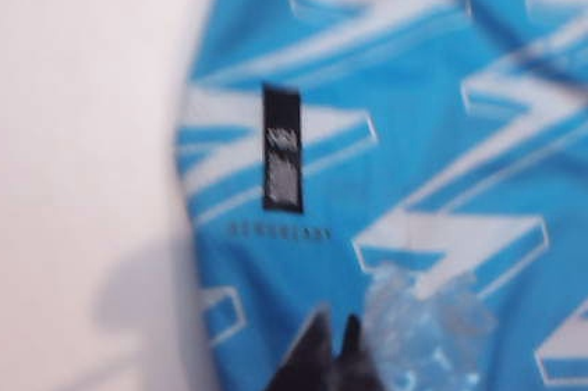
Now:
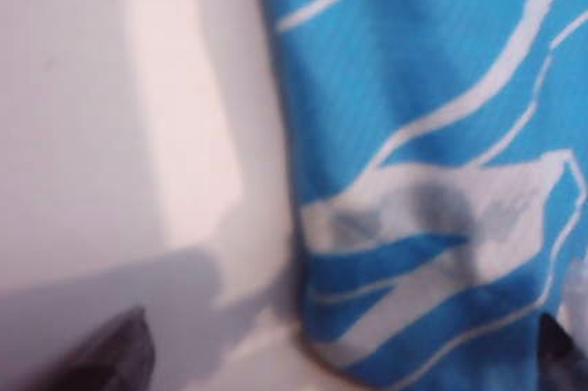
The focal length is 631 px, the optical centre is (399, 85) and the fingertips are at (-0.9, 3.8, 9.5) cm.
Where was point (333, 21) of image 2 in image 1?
[239, 338]
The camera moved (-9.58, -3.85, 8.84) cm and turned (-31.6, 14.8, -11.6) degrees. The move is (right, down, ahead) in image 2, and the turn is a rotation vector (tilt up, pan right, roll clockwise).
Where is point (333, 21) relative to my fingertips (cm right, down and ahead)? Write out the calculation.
Match in image 1: (239, 338)
Lens distortion: small
Without the rotation = (239, 338) rotated by (31.6, -14.8, 11.6) degrees = (44, -73)
Disparity in x = 44 − 333 = -289 px
Pixels from centre = 44 − 399 = -355 px
Depth = (focal length × move right − pixels from centre × move ahead) / disparity = (631 × (-9.58) − (-355) × 8.84) / (-289) = (-6044.98 − (-3138.2)) / (-289) = -2906.78 / (-289) = 10.1 cm
Right of the camera = (x − centre x) × depth / focal length = (333 − 399) × 10.1 / 631 = -1.1 cm
Down from the camera = (y − centre y) × depth / focal length = (21 − 85) × 10.1 / 631 = -1.0 cm
Offset = (right, down, depth) − fingertips = (-1.1, -1.0, 10.1) − (-0.9, 3.8, 9.5) = (-0.2, -4.8, 0.6) cm
Would closing now pinch that exact spot? no
